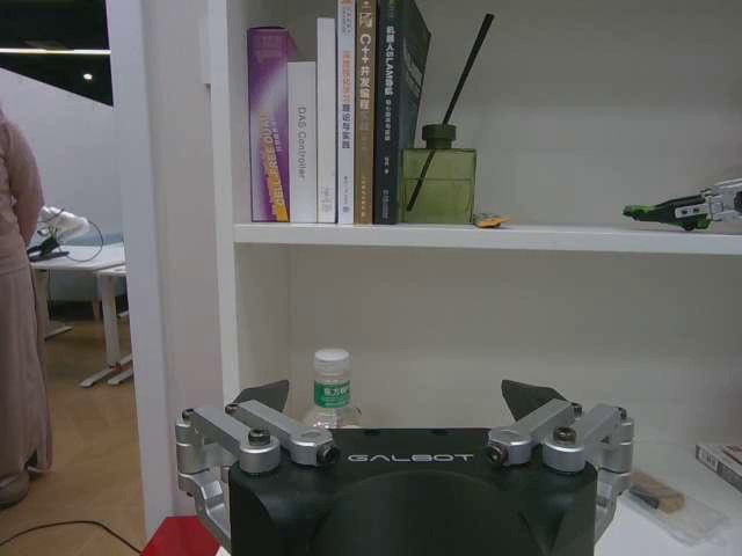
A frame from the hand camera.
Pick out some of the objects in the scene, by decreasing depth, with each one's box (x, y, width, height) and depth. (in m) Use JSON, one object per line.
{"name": "white table", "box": [31, 242, 94, 96], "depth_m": 2.922}
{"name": "white table", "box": [81, 265, 52, 122], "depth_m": 2.828}
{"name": "green glass diffuser bottle", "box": [402, 124, 75, 100], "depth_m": 0.552}
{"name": "clear plastic bag", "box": [624, 492, 105, 55], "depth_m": 0.536}
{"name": "white table", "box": [595, 442, 147, 114], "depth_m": 0.531}
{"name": "clear plastic bottle", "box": [304, 349, 57, 80], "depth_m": 0.507}
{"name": "small yellow object", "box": [473, 213, 37, 15], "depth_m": 0.494}
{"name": "book", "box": [354, 0, 23, 224], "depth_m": 0.491}
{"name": "book", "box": [373, 0, 57, 224], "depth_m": 0.485}
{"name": "book", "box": [288, 61, 30, 163], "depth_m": 0.480}
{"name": "book", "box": [247, 27, 49, 195], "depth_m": 0.479}
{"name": "book", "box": [317, 17, 19, 207], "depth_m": 0.471}
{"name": "book", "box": [336, 0, 20, 224], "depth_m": 0.463}

